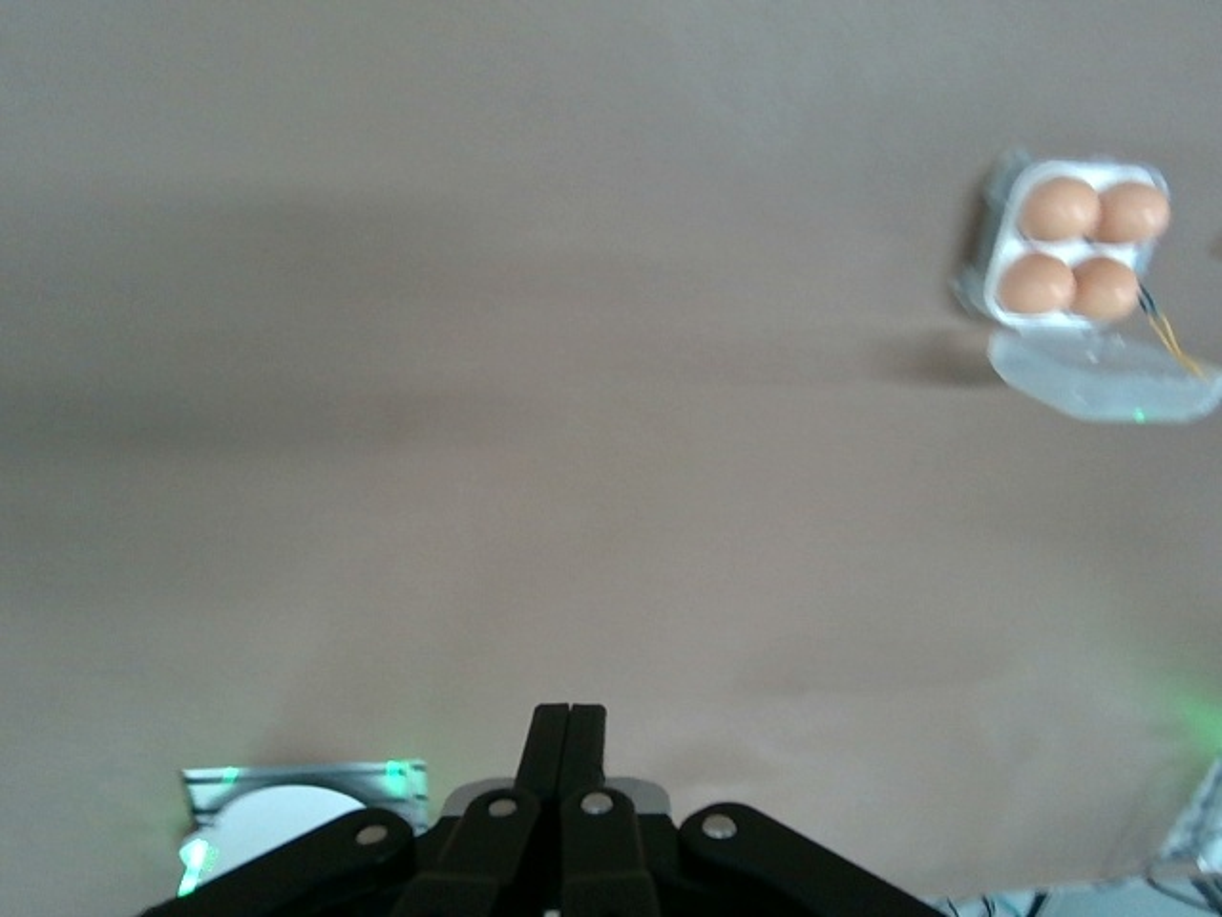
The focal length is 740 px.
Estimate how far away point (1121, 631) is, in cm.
67.9
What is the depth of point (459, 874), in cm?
9.6
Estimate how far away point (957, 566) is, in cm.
61.8
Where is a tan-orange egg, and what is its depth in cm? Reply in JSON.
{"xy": [1135, 214], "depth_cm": 43.9}
